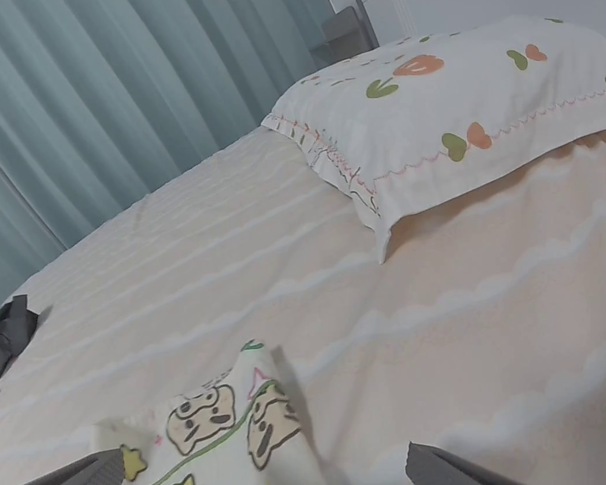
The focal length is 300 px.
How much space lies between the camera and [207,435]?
0.467ft

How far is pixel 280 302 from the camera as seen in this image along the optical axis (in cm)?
22.6

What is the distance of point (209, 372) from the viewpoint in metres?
0.192

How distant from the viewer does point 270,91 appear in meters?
1.269

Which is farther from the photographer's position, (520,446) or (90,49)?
(90,49)

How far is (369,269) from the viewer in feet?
0.710

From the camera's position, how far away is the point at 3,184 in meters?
1.070

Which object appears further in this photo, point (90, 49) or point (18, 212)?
point (18, 212)

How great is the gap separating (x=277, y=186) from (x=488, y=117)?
0.279 m

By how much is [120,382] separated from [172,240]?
27.9cm

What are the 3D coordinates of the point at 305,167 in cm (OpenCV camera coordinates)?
(0.5, -10.9, 44.1)

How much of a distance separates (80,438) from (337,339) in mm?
234

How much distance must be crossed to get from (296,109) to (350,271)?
0.464 m

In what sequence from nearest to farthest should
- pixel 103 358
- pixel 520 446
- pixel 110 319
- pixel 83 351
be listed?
pixel 520 446 → pixel 103 358 → pixel 83 351 → pixel 110 319

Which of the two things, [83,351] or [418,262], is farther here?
[83,351]

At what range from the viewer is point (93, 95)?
106.0 centimetres

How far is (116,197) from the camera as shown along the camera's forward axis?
125.6 centimetres

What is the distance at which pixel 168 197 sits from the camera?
2.521 feet

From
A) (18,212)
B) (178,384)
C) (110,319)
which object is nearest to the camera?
(178,384)

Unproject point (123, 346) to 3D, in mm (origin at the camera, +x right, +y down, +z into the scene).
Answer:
(-189, 104, 267)

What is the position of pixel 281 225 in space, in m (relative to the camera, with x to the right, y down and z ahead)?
(-0.023, -0.019, 0.331)

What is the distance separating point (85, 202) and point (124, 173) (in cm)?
25.4

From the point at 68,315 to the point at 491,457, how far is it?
60.1cm
